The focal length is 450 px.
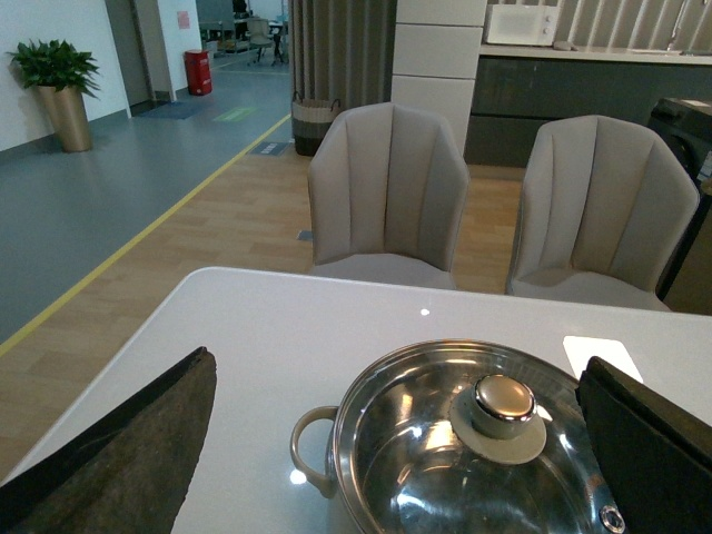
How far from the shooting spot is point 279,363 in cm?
63.1

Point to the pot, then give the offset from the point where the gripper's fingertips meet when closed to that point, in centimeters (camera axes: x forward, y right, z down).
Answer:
[379, 451], offset (30.6, 1.4, 14.1)

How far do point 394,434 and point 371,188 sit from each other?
108.2cm

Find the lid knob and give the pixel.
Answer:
[503, 404]

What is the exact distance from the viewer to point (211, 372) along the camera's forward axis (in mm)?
99

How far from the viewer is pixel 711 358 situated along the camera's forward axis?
661mm

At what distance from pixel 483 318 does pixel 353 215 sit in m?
0.802

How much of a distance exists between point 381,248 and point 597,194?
0.687m

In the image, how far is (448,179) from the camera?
4.213 ft

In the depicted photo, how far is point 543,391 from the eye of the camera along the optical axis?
0.410 metres

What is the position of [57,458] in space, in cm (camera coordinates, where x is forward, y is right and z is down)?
(6.5, -4.4, 2.7)

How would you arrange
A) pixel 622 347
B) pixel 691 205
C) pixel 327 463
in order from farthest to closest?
pixel 691 205, pixel 622 347, pixel 327 463

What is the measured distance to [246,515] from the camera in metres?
0.434

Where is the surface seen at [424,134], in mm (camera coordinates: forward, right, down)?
(1303, 203, -411)

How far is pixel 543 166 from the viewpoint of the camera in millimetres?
1256

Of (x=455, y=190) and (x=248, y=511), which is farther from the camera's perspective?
(x=455, y=190)

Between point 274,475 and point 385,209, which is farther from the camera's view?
point 385,209

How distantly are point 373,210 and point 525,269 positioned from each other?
514 millimetres

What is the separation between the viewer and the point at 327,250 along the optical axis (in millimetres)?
1453
